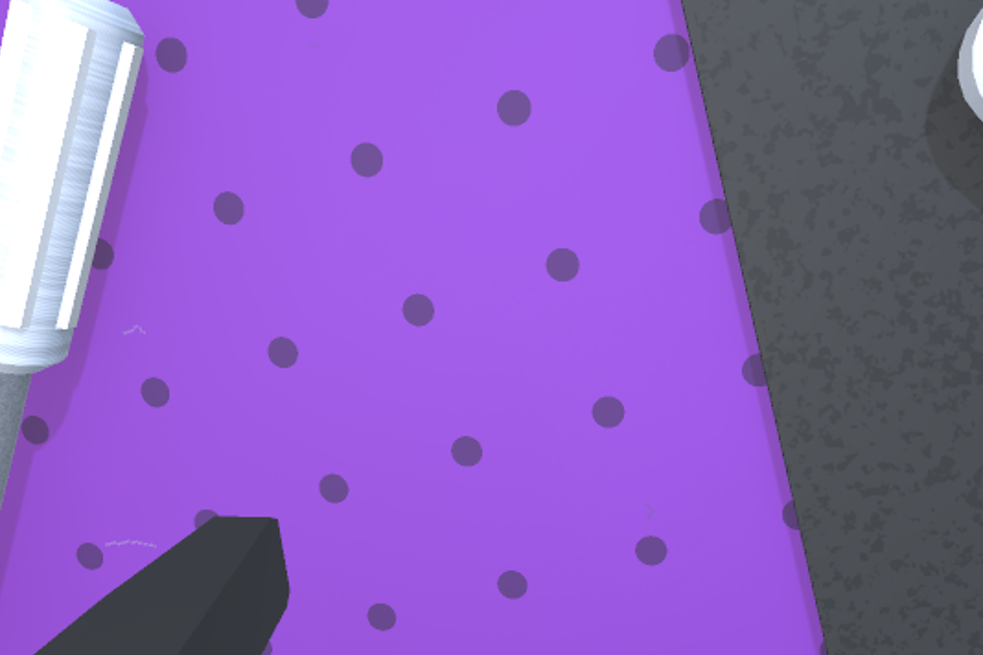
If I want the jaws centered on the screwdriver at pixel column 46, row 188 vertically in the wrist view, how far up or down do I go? 3.8 cm up
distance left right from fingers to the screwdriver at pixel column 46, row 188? 9.4 cm to the left
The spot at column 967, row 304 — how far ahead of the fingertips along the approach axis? 4.0 cm
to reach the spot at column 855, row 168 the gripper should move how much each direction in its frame 3.4 cm to the right; 4.1 cm up; 4.6 cm forward
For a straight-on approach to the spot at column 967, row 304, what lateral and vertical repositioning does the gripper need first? 5.3 cm to the right; 2.1 cm up
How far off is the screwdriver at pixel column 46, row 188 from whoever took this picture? 11.4 cm
